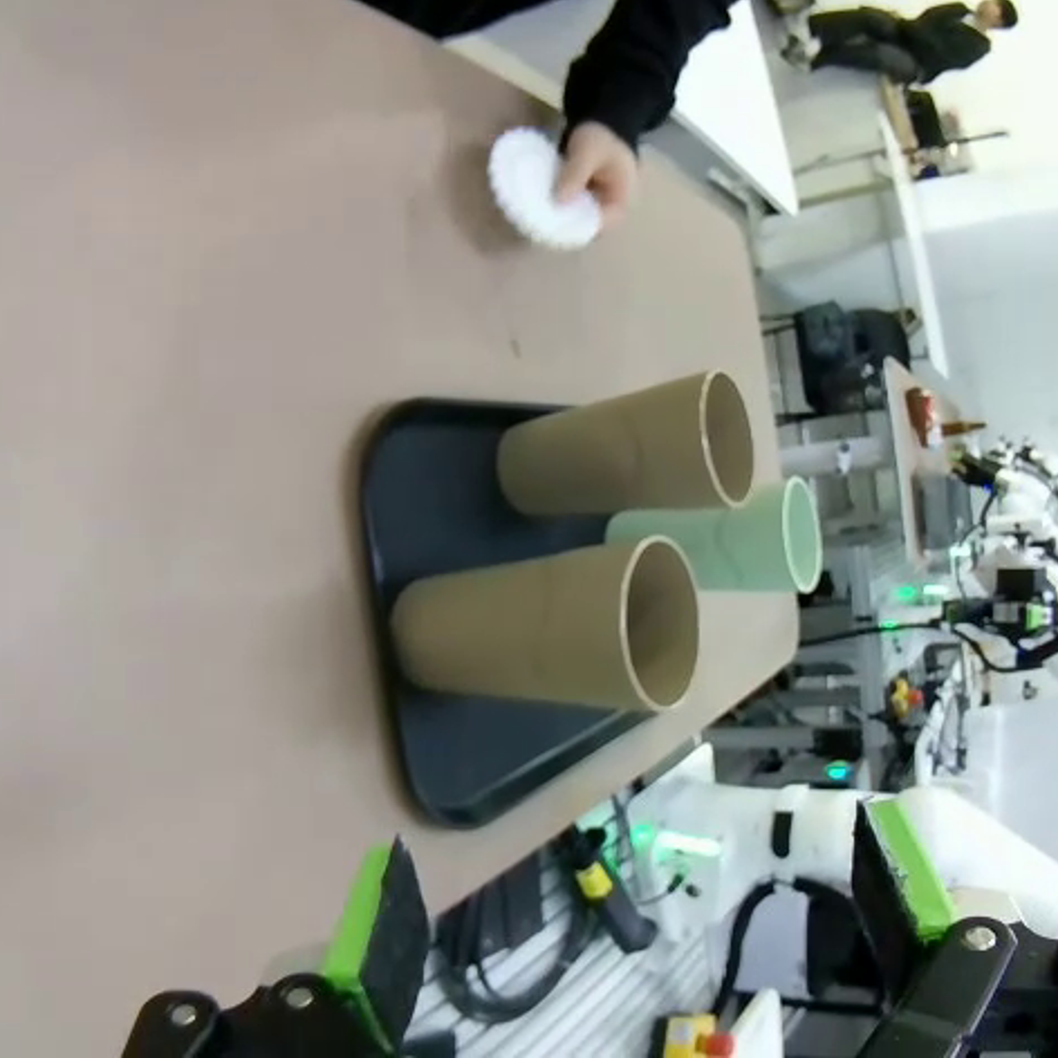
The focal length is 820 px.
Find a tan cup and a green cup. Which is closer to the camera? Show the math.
Tan cup: pixel (590, 626), depth: about 36.4 cm
Green cup: pixel (760, 543), depth: about 59.3 cm
Compare the depths: 36.4 < 59.3
Answer: tan cup
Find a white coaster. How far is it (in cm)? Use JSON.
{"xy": [521, 160], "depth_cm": 56.6}
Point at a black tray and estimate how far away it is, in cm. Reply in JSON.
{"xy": [476, 754], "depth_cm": 50.0}
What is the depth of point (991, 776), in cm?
205.6
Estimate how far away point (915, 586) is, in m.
2.397
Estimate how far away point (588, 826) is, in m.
0.859
